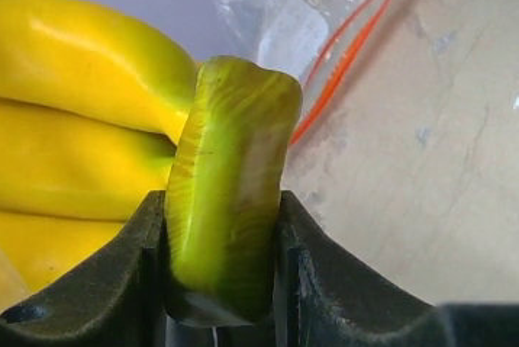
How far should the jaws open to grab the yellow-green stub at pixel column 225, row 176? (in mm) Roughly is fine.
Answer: 23
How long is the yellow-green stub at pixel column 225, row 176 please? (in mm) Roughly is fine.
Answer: 56
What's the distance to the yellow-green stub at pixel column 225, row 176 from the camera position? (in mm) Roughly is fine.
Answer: 115
